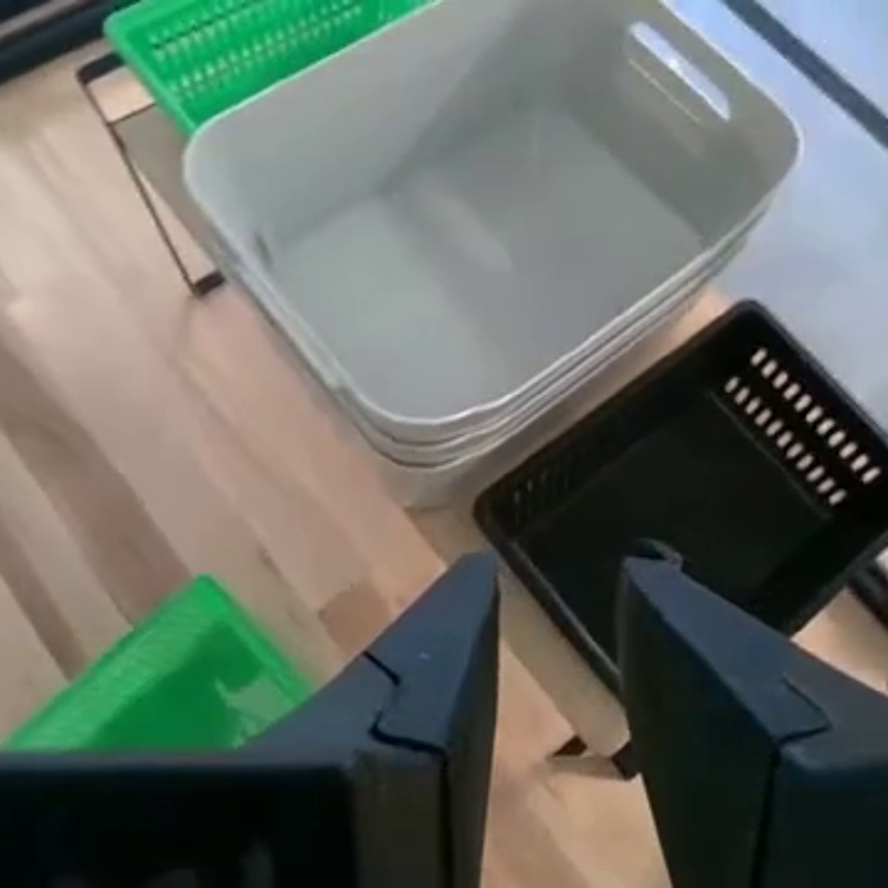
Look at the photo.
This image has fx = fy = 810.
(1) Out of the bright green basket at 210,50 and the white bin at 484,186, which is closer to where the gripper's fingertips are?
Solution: the white bin
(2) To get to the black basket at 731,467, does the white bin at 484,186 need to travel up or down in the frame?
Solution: down
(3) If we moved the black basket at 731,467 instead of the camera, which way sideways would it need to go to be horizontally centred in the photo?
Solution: left
